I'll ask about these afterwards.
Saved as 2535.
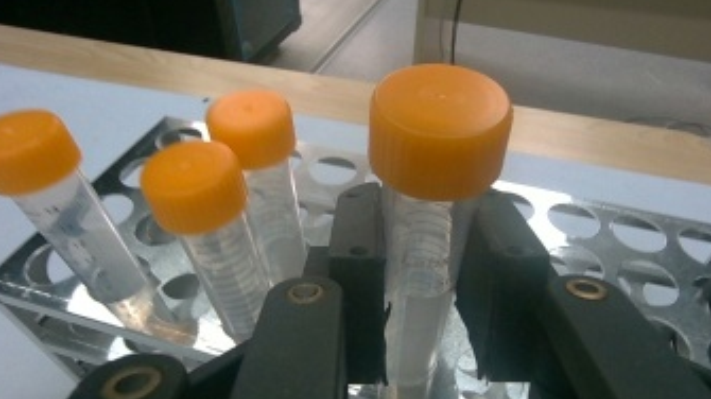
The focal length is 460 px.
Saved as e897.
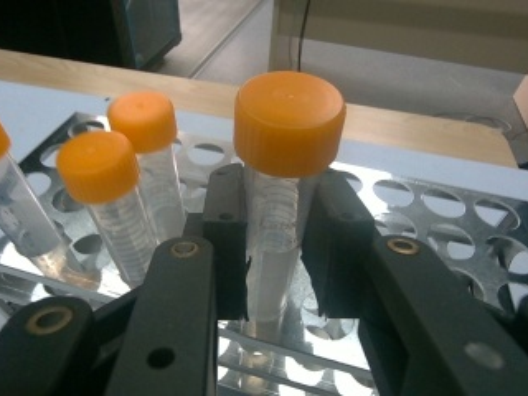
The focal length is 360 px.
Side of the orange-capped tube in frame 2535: left.
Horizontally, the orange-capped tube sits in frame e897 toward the left.
